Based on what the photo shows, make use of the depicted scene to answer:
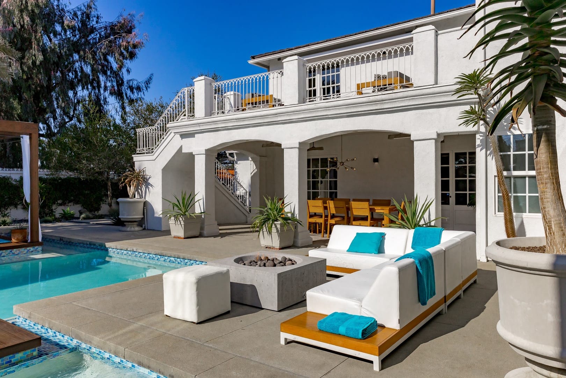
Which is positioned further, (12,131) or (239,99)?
(239,99)

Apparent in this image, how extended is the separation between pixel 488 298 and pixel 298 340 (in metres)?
2.85

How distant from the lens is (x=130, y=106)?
21234 mm

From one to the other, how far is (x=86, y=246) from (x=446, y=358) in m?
9.51

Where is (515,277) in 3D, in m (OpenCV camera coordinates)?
(1.34, 0.51, 2.36)

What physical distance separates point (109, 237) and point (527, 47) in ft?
34.5

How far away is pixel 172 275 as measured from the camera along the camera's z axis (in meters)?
4.43

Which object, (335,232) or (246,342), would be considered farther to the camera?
(335,232)

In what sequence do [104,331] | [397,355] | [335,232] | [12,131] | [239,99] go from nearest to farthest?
[397,355], [104,331], [335,232], [12,131], [239,99]

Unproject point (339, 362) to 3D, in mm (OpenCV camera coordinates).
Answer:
(460, 1417, 3338)

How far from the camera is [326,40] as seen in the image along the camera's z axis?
12.6 metres

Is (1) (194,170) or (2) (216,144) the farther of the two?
(1) (194,170)

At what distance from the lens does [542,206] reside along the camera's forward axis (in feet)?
8.25

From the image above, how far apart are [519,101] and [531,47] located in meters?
0.33

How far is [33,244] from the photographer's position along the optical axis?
383 inches

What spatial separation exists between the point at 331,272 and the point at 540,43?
14.7 ft

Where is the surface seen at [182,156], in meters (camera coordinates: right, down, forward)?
(-3.03, -0.97, 12.26)

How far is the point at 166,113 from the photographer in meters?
12.6

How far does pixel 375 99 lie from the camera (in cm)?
798

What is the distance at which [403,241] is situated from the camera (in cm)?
621

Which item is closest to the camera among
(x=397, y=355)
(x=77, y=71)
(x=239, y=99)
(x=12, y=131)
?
(x=397, y=355)

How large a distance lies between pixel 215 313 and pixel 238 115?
20.9 feet

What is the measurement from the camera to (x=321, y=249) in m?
6.69
